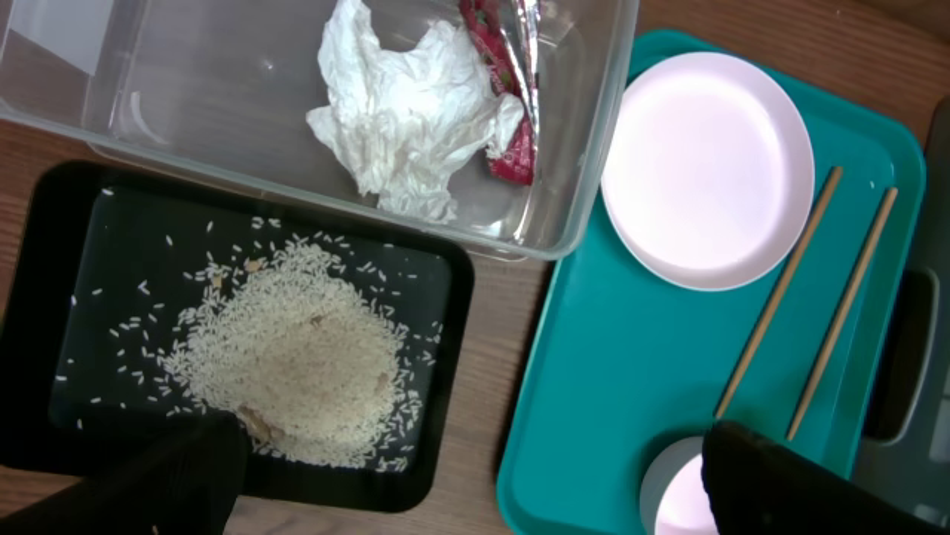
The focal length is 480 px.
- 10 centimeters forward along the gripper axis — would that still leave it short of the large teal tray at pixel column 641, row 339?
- Yes
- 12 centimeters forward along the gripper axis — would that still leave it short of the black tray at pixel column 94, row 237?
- Yes
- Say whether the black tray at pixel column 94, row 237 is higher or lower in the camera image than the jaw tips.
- Higher
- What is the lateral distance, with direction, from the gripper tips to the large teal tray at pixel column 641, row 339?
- Right 0.135 meters
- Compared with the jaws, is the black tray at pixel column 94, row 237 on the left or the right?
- Left
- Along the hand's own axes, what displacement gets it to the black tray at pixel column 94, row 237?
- Left 0.256 meters / down 0.049 meters / forward 0.226 meters
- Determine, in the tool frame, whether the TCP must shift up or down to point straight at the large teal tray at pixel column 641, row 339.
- Down
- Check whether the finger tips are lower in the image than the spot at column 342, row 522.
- No
